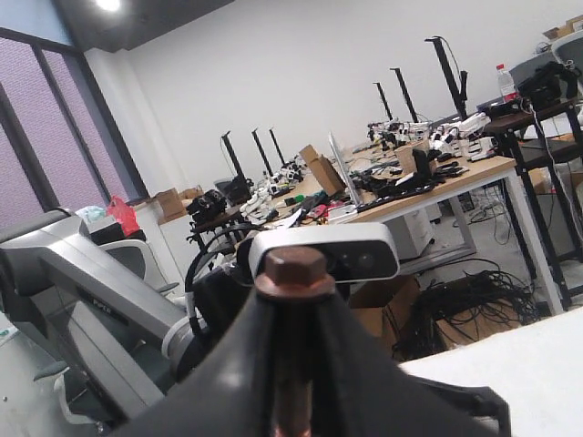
1. Can you tell how far the spot at 127,18 is from the camera? No need to be exact.
5.2 meters
2. Estimate how far from the lens the spot at 536,29 is. No need to be exact.
4.5 meters
3. For this image, determine the depth of the spot at 99,356. No need to be exact.
0.5 meters
4. Along the viewing direction, how far away is the spot at 406,158? No need to be exact.
2.0 meters
